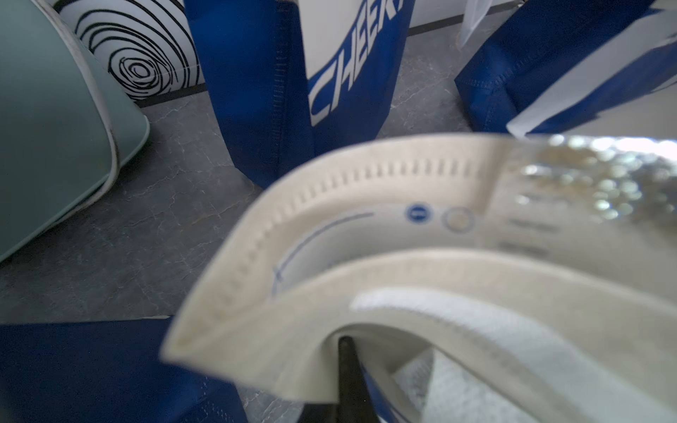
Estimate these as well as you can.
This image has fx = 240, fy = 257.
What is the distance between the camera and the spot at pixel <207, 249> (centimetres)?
Approximately 26.2 cm.
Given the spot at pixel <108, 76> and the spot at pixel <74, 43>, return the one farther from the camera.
The spot at pixel <108, 76>, it's more distant.
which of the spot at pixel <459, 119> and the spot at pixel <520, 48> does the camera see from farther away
I think the spot at pixel <459, 119>.
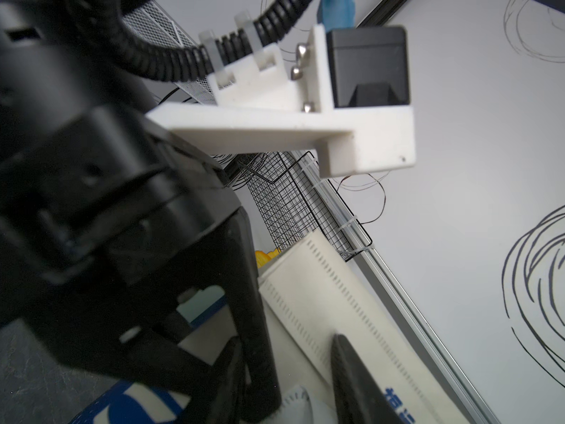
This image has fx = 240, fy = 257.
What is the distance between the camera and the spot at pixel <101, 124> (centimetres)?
Approximately 4.3 cm.
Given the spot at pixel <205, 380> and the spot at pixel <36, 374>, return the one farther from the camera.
The spot at pixel <36, 374>, it's more distant.
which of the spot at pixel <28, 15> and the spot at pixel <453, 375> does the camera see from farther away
I think the spot at pixel <453, 375>.
